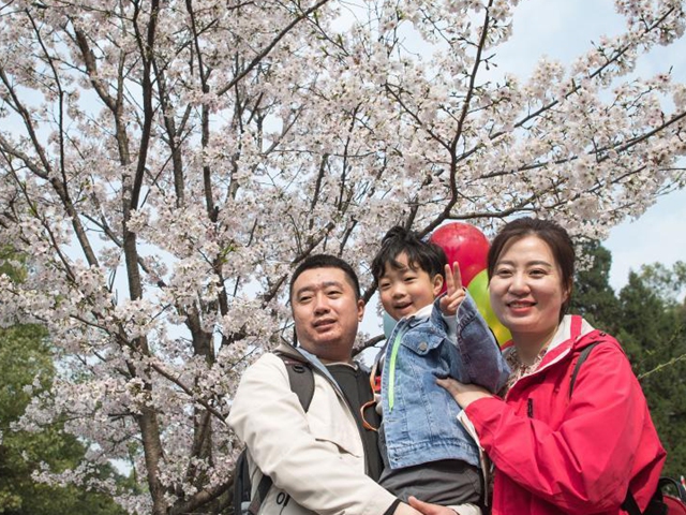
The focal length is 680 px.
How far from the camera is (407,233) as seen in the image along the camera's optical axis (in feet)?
8.22

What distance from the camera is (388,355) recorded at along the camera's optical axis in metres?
2.11

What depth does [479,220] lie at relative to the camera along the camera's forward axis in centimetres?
534

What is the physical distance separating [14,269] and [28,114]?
426 centimetres

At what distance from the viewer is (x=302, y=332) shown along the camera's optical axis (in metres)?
2.27

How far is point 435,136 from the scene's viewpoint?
415 centimetres

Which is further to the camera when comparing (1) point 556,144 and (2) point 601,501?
(1) point 556,144

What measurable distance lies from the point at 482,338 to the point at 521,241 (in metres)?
0.33

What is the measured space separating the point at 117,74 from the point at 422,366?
5190mm

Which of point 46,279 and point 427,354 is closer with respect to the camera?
point 427,354

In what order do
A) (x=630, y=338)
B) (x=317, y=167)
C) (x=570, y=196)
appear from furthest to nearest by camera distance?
(x=630, y=338) > (x=317, y=167) > (x=570, y=196)

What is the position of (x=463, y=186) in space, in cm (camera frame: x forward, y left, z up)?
(493, -87, 51)

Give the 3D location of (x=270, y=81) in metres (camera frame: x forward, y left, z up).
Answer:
(6.35, 0.68, 1.66)

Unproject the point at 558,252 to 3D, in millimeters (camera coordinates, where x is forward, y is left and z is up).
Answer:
(2018, -632, 14)

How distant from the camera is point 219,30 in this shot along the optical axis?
622 cm

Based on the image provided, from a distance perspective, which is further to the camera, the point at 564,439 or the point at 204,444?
the point at 204,444

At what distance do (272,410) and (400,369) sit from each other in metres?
0.41

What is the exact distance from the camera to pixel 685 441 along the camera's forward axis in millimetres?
13460

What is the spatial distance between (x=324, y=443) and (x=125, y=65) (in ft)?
18.7

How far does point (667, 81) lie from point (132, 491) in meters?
7.87

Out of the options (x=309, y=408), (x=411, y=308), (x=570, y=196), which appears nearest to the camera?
(x=309, y=408)

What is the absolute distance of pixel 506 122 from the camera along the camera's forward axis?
183 inches

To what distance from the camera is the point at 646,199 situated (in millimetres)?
4917
